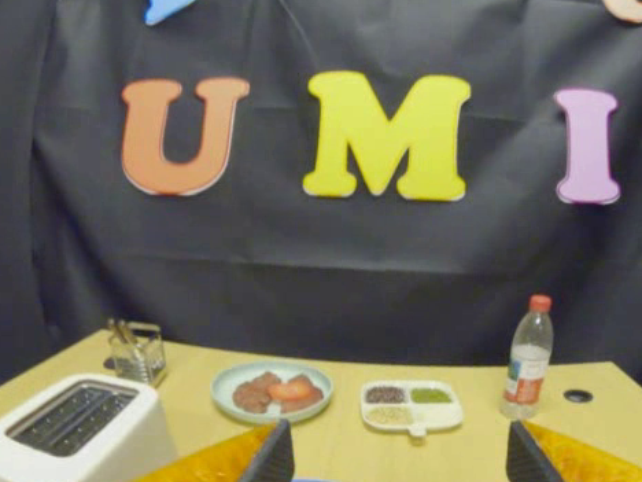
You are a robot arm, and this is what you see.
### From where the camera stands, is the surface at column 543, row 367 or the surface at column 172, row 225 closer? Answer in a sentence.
The surface at column 543, row 367 is the nearer one.

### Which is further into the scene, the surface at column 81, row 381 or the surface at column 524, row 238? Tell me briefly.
The surface at column 524, row 238, I'd say.

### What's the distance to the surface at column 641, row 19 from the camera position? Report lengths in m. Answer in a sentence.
It's roughly 0.751m from the lens.

